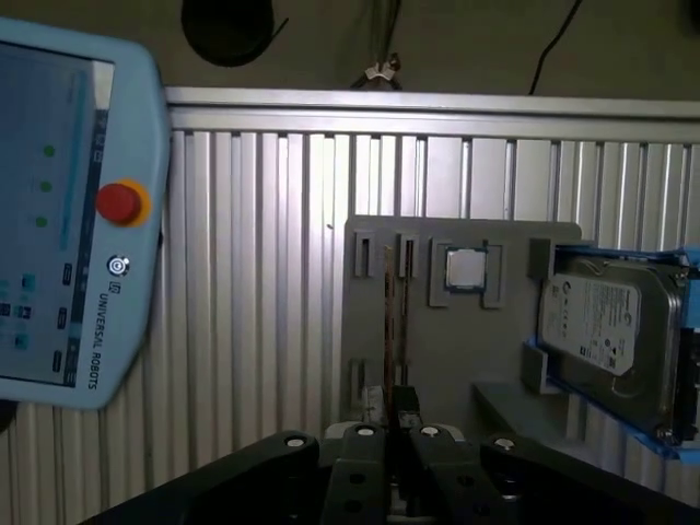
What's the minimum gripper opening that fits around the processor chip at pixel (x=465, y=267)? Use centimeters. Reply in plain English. The real width of the processor chip at pixel (x=465, y=267) is roughly 3.3 centimeters.
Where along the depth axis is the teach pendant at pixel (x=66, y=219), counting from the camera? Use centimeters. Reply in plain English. The range from the camera to the teach pendant at pixel (x=66, y=219) is 33.7 centimeters.
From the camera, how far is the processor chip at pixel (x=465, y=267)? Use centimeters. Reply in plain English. Relative to the camera, the processor chip at pixel (x=465, y=267) sits at a depth of 36.1 centimeters.
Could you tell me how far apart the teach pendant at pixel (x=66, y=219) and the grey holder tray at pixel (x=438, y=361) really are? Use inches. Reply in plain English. The distance of the teach pendant at pixel (x=66, y=219) from the grey holder tray at pixel (x=438, y=361) is about 12.9 inches.
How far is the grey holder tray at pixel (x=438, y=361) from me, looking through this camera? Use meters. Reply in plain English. Seen from the camera, the grey holder tray at pixel (x=438, y=361) lies at a depth of 0.379 meters.
